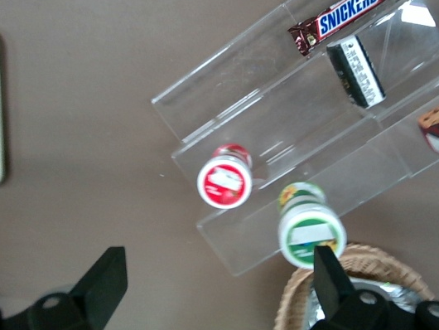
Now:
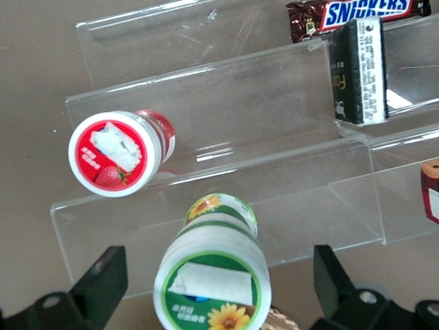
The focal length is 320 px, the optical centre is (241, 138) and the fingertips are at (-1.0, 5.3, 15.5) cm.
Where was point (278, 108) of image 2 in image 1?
[310, 109]
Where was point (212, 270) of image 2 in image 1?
[307, 228]
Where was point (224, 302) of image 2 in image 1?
[319, 241]
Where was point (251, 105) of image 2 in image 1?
[291, 115]
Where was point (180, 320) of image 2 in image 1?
[300, 257]
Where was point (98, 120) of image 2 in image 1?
[210, 168]
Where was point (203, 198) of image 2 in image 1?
[284, 189]
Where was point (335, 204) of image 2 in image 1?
[369, 163]
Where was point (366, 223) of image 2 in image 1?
[394, 168]
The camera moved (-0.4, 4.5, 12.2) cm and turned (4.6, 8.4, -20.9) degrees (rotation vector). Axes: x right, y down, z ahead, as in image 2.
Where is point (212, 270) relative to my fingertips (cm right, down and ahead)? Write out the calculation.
In image 1: (307, 228)
Lens distortion: small
Without the rotation = (307, 228) rotated by (-4.6, -8.4, 20.9) degrees = (220, 264)
Disparity in x = 220 - 212 = 8 px, too small to triangulate
Depth ≈ 14.4 cm
Right of the camera = (x - centre x) · depth / focal length = (212 - 241) · 14.4 / 320 = -1.3 cm
Down from the camera = (y - centre y) · depth / focal length = (270 - 138) · 14.4 / 320 = 5.9 cm
From the fingertips = (right, down, depth) - fingertips = (-1.3, 5.9, 14.4) - (-1.0, 5.3, 15.5) = (-0.3, 0.6, -1.1) cm
Between the fingers? yes
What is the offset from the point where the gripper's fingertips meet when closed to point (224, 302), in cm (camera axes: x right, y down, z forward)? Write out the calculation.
In image 1: (319, 241)
Lens distortion: small
Without the rotation = (319, 241) rotated by (-4.6, -8.4, 20.9) degrees = (227, 281)
Disparity in y = 281 - 302 = -21 px
Pixels from centre = 281 - 138 = 143 px
Depth = (focal length · move down - pixels from centre · move ahead) / disparity = (320 · 4.5 - 143 · 12.2) / (-21) = (1440 - 1744.6) / (-21) = -304.6 / (-21) = 14.5 cm
Right of the camera = (x - centre x) · depth / focal length = (224 - 241) · 14.5 / 320 = -0.8 cm
Down from the camera = (y - centre y) · depth / focal length = (302 - 138) · 14.5 / 320 = 7.4 cm
From the fingertips = (right, down, depth) - fingertips = (-0.8, 7.4, 14.5) - (-1.0, 5.3, 15.5) = (0.2, 2.1, -1.0) cm
Between the fingers? no
